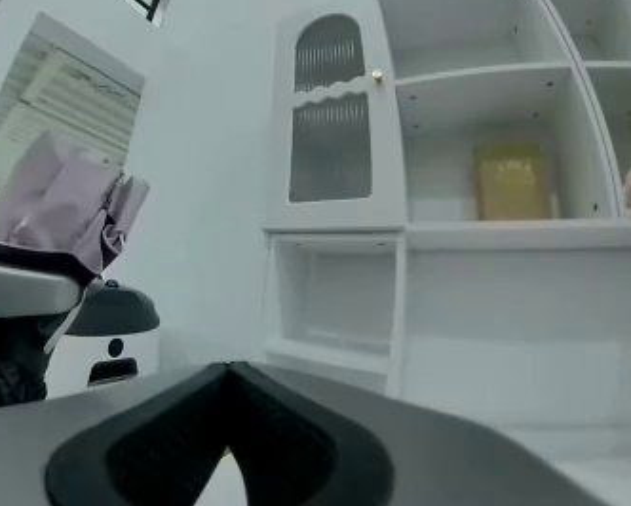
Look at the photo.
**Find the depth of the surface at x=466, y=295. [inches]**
27.2

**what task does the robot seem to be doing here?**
It's not clear from this frame, as the gripper is just in front of some shelving and isn't visibly handling anything.

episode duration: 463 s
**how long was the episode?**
The episode lasted 463 s.

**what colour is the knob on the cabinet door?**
The knob is gold.

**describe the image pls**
A dark gripper is in view at the bottom, facing a white shelving unit with an arched glass-paned door and a yellowish item on one shelf, with lilac fabric and a grey-lidded white object off to the left.

